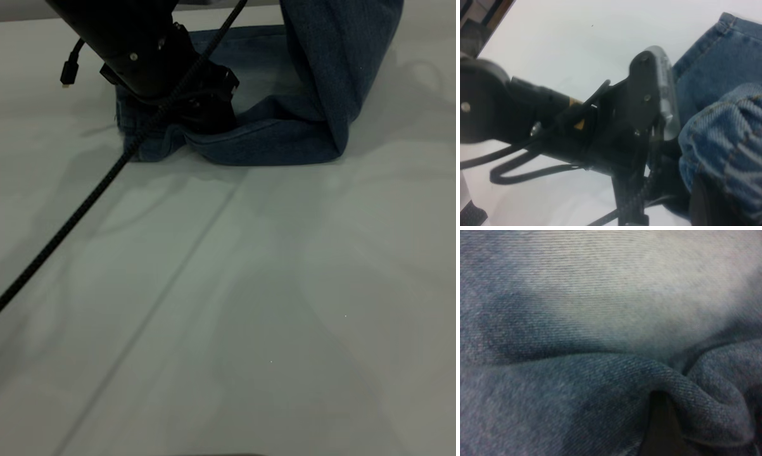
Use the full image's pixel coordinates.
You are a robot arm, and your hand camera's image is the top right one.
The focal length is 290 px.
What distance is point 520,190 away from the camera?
491mm

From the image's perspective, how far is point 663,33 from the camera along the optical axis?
41.5cm

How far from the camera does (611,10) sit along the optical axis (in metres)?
0.505

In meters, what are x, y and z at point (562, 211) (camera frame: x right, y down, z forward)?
(-0.067, 0.139, 0.417)

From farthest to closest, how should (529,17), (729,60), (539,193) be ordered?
(529,17)
(539,193)
(729,60)

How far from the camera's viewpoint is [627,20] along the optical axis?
471mm

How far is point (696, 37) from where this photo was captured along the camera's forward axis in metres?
0.377

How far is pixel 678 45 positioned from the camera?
39.2cm

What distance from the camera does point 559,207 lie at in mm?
423

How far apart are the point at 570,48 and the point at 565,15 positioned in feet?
0.311

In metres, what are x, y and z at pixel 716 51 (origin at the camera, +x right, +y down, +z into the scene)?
(0.128, -0.076, 0.341)

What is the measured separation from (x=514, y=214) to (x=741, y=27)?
0.433m

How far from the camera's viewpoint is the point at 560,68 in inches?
21.17

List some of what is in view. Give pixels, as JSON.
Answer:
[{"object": "ruched waistband", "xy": [729, 136]}]

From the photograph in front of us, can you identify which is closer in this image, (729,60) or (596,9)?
(729,60)

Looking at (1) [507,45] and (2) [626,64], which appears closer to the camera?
(2) [626,64]

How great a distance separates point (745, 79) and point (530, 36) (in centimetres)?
49.0

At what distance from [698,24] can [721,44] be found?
0.190 feet
